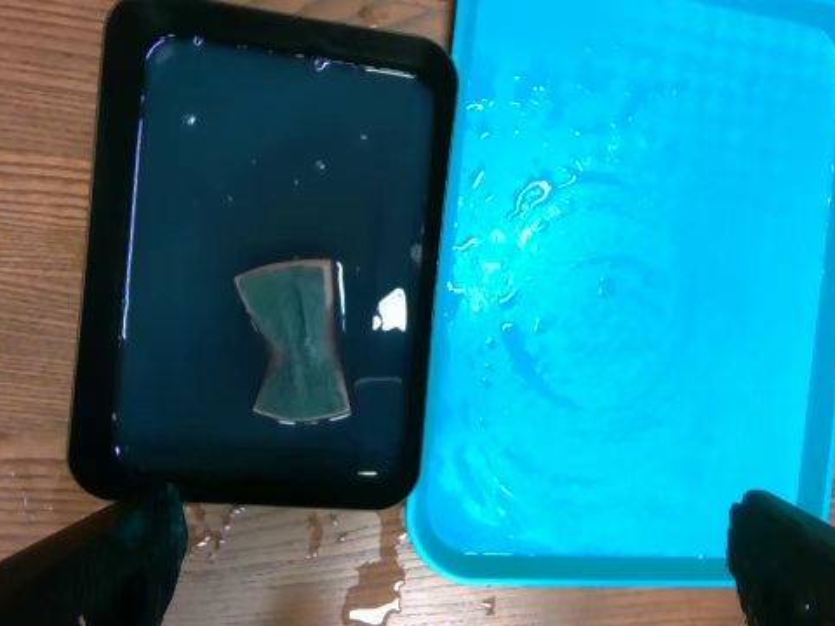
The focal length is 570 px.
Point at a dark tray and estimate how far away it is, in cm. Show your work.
Location: (164, 174)
Endpoints: (87, 244), (435, 274)
Size in the image = √((435 - 87)² + (274 - 244)²) = 349 px
Real size ≈ 19.1 cm
Distance = focal length · real size / size in the image = 570 · 19.1 / 349 = 31.2 cm
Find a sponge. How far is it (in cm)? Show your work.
Location: (296, 339)
Endpoints: (282, 262), (302, 421)
Size in the image = √((302 - 282)² + (421 - 262)²) = 160 px
Real size ≈ 9.2 cm
Distance = focal length · real size / size in the image = 570 · 9.2 / 160 = 32.8 cm
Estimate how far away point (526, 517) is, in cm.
37.7
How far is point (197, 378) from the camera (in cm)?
33.5
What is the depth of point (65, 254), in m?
0.323
